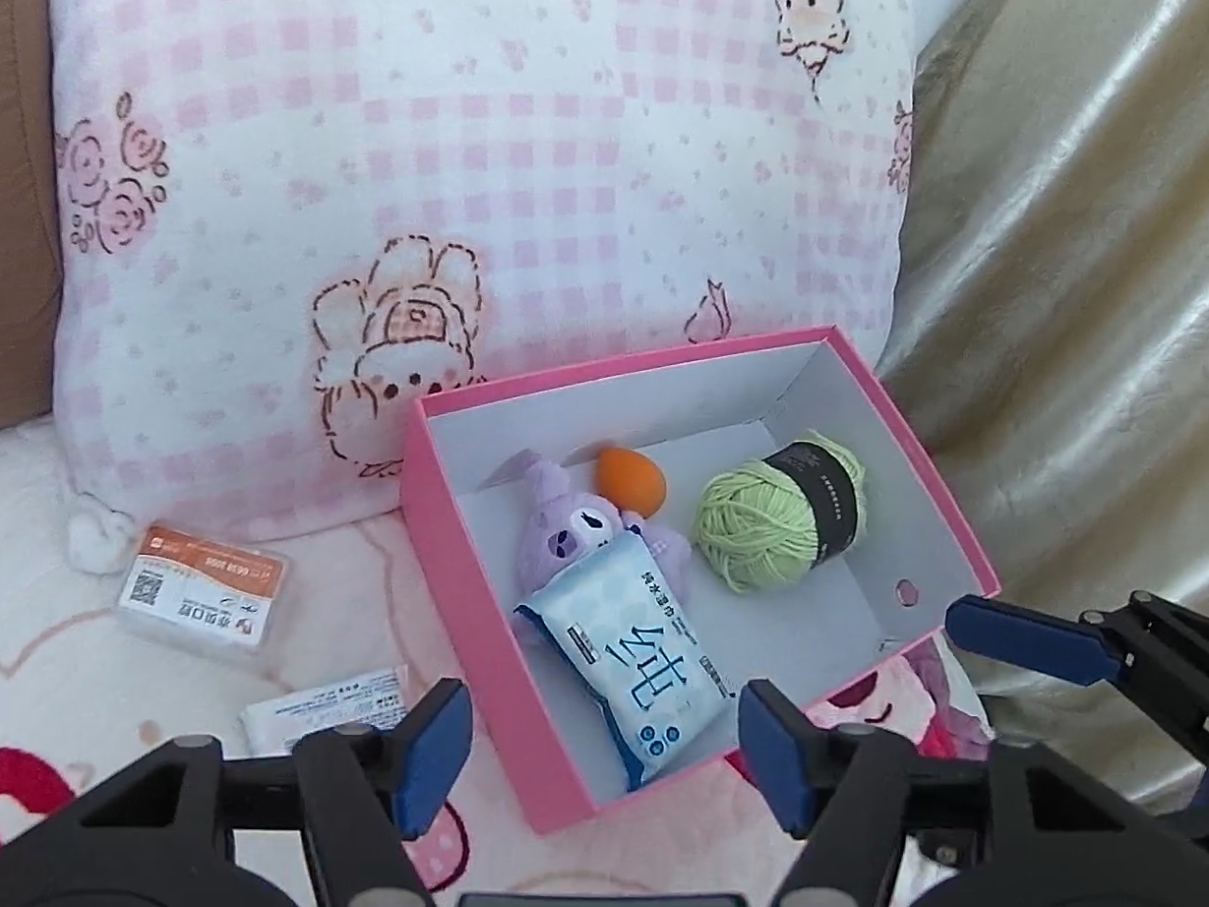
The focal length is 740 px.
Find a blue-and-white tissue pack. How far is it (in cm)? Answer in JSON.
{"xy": [641, 675], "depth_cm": 37.9}
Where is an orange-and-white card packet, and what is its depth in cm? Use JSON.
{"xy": [204, 601], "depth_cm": 32.5}
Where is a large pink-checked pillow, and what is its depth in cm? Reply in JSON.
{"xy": [474, 163], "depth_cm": 34.6}
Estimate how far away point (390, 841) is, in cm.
7.3
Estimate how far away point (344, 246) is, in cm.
32.6
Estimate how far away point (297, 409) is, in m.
0.343
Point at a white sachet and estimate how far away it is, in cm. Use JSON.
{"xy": [327, 704], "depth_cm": 33.6}
